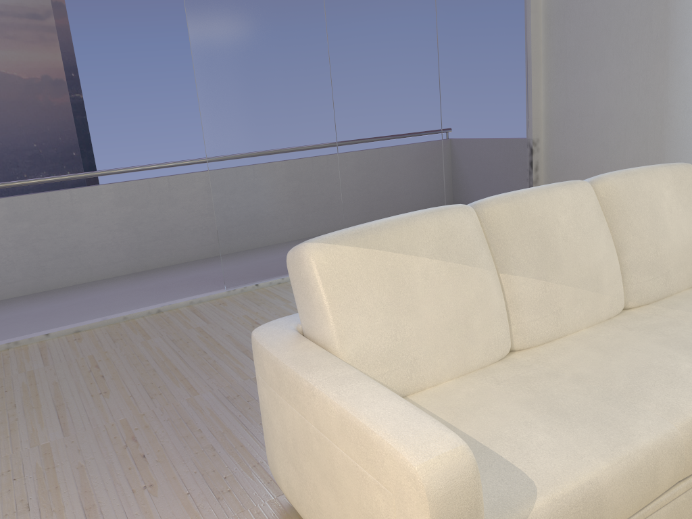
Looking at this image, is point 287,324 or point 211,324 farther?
point 211,324

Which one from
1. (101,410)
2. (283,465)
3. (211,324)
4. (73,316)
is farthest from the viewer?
(73,316)

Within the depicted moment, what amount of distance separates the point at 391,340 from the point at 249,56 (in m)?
2.90

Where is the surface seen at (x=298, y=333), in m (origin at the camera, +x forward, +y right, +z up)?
(1.72, -0.14, -0.21)

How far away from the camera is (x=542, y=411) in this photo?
5.03 feet

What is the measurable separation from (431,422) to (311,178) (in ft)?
10.9

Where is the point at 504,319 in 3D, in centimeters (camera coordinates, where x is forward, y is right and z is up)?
(189, 50, -19)

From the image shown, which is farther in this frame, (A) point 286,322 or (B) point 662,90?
(B) point 662,90

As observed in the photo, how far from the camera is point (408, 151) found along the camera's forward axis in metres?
4.77

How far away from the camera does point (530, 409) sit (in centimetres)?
155

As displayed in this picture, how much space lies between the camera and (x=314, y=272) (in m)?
1.62

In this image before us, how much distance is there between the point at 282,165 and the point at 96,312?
62.4 inches

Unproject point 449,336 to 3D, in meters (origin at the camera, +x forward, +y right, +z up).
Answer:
(1.75, 0.30, -0.23)

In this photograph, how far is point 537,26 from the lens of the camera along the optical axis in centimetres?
521

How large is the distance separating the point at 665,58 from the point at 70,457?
14.9 feet

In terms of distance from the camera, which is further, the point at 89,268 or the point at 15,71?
the point at 15,71

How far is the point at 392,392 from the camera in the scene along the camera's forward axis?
51.9 inches

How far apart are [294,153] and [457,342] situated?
278 cm

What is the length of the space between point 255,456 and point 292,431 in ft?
2.23

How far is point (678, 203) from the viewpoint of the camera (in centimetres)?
236

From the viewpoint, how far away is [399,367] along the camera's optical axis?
167 centimetres

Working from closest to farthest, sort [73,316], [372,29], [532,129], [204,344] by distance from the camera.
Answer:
[204,344] → [73,316] → [372,29] → [532,129]

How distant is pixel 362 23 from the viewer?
14.3ft
